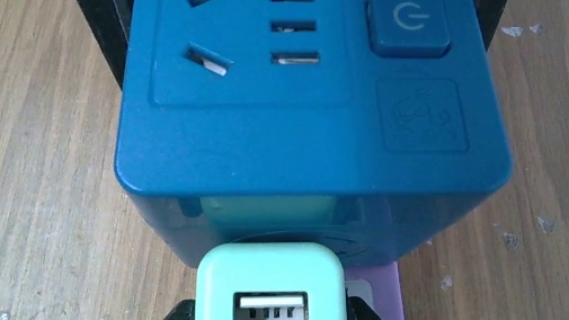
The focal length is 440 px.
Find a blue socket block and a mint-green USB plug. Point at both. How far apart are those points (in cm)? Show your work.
Blue socket block: pixel (310, 103), depth ≈ 6.7 cm
Mint-green USB plug: pixel (270, 317), depth ≈ 7.3 cm
Offset across the image ≈ 3.5 cm
Depth offset = 7.3 − 6.7 = 0.6 cm
Distance = √(offset across the image² + depth offset²) = √(3.5² + 0.6²) = 3.6 cm
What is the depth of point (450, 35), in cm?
7.2
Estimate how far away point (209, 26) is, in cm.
7.2
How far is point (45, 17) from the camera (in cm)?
18.1
